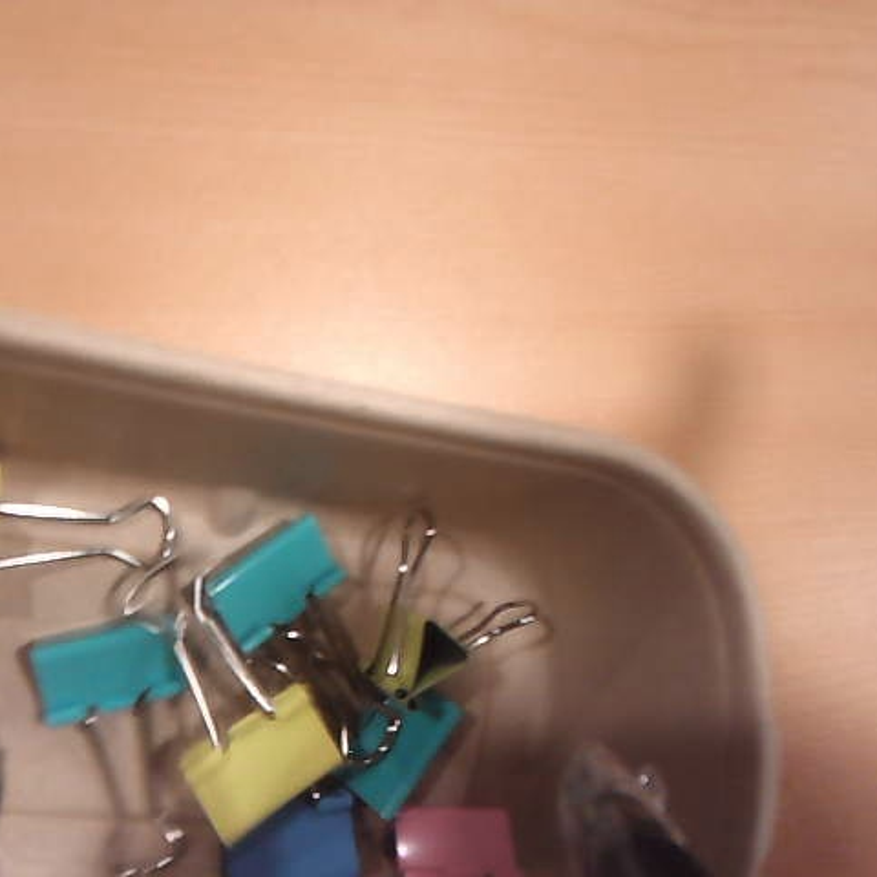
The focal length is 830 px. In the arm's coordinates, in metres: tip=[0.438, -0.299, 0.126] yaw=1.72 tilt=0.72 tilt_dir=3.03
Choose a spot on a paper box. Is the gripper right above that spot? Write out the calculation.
Paper box: at (366, 424)
Going straight down, the gripper lands at: (240, 705)
Gap right in the picture ≈ 0.019 m
Gap up in the picture ≈ 0.050 m
Picture right, in the arm's axes = (cos(yaw), sin(yaw)) = (cos(1.72), sin(1.72)) = (-0.149, 0.989)
Picture up, in the arm's axes = (-sin(yaw), cos(yaw)) = (-0.989, -0.149)
Move = gap right × picture right + gap up × picture up = 0.019 × (-0.149, 0.989) + 0.050 × (-0.989, -0.149) = (-0.052, 0.011) m
New position = tip + move = (0.438, -0.299) + (-0.052, 0.011) = (0.386, -0.288) m
Length of the move = √((-0.052)² + 0.011²) = 0.053 m
Lined up (within 0.02 m)? 0.053 ≥ 0.02, so no
